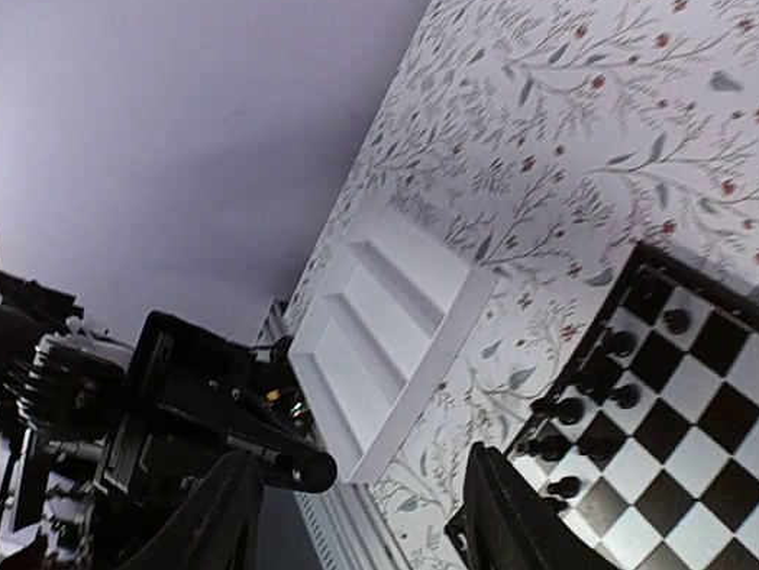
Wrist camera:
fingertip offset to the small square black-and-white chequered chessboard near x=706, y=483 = right by 19.7 cm / down by 13.2 cm / forward by 5.6 cm
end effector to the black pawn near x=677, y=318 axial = 14.4 cm
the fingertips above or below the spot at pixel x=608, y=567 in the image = above
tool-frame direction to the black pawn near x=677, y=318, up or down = down
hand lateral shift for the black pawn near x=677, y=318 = right by 20.1 cm
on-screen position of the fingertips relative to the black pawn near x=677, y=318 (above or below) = below
